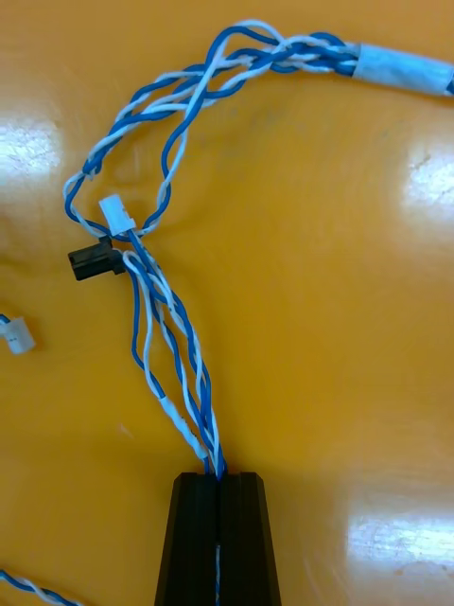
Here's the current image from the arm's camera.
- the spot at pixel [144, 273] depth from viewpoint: 86 millimetres
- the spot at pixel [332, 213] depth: 87 millimetres
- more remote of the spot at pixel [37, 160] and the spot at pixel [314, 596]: the spot at pixel [314, 596]
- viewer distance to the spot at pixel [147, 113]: 81 millimetres
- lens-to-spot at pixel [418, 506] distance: 102 millimetres
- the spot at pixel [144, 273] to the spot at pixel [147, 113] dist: 35 millimetres
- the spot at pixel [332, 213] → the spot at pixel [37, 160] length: 70 millimetres
